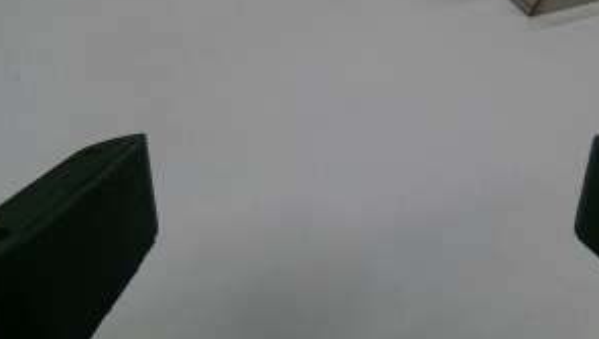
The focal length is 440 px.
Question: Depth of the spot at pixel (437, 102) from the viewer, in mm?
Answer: 231 mm.

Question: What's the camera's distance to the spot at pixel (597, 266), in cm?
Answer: 17.6 cm.

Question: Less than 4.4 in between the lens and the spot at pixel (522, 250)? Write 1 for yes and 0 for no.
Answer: 0

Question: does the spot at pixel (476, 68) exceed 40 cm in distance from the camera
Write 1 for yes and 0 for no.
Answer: 0

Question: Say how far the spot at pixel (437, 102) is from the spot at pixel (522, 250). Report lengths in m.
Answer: 0.089 m.

